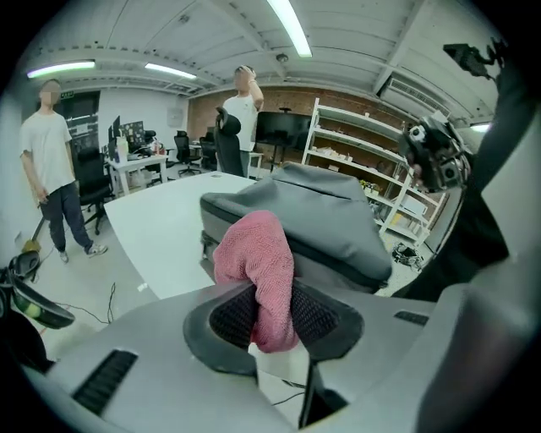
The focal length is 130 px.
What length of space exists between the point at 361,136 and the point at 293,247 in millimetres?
3298

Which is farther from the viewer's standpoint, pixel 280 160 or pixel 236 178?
pixel 280 160

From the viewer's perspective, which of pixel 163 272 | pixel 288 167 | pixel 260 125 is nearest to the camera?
pixel 163 272

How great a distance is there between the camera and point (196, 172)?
3291 mm

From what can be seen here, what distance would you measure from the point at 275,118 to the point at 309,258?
10.248 feet

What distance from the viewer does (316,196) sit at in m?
0.291

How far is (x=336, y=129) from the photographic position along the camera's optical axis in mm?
2317

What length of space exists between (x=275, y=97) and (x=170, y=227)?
3.704 metres

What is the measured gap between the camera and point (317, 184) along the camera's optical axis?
34.6 cm

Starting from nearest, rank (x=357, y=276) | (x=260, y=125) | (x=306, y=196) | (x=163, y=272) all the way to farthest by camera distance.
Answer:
(x=357, y=276), (x=163, y=272), (x=306, y=196), (x=260, y=125)

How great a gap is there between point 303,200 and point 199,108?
17.730ft

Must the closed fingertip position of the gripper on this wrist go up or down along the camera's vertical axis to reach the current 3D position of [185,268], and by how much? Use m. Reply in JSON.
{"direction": "down", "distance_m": 0.033}

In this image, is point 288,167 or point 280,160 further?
point 280,160

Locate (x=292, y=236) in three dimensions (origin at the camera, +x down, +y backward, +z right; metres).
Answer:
(0.020, -0.125, 0.020)

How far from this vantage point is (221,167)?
0.708 m

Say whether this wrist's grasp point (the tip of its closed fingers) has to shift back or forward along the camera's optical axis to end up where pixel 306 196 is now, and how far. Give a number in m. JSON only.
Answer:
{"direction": "forward", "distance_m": 0.180}

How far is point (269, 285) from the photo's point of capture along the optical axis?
0.085 meters

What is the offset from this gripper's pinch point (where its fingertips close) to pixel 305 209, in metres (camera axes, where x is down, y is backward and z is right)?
(-0.066, -0.130, 0.056)

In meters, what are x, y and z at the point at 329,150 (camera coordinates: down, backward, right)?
(-1.273, -2.196, 1.105)

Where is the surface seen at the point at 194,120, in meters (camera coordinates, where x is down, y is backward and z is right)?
(-3.432, -3.552, -2.768)

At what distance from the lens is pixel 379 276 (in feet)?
0.315

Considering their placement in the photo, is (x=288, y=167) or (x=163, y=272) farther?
(x=288, y=167)

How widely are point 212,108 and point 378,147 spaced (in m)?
4.596

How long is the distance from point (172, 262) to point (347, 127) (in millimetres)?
3367

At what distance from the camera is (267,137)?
2631mm

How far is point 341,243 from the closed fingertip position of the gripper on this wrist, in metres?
0.066

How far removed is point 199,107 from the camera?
10.766ft
